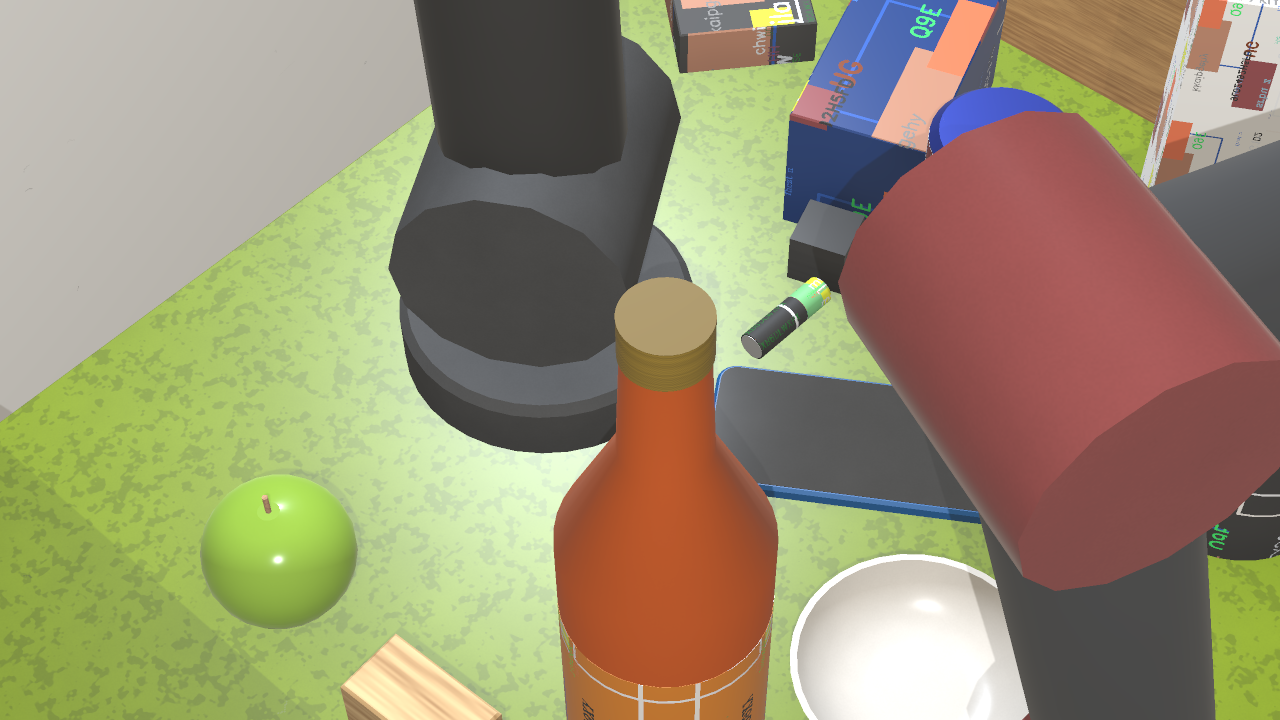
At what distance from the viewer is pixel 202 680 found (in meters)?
0.864

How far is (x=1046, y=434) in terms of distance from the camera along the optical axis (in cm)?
35.6

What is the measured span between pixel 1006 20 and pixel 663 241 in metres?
1.249

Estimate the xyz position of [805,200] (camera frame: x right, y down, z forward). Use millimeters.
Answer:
(82, -79, 1008)

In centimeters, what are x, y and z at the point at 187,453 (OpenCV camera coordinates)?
(-20.9, 4.3, 93.8)

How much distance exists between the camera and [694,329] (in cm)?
59.2

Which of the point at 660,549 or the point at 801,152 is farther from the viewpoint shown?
the point at 801,152

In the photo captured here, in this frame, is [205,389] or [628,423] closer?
[628,423]

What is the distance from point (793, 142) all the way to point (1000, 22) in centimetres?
14.3

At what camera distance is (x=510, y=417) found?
2.995 feet

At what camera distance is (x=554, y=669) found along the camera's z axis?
0.866 metres

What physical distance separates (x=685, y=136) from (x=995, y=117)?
213 millimetres

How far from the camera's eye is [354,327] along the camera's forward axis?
985mm

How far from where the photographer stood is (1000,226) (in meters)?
0.374

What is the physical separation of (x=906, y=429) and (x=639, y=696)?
279mm

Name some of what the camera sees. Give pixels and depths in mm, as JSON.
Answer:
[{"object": "phone", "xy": [834, 444], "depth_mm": 928}, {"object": "bottle", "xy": [665, 537], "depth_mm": 644}]

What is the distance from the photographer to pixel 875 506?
91.1 centimetres

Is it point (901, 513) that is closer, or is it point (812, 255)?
point (901, 513)
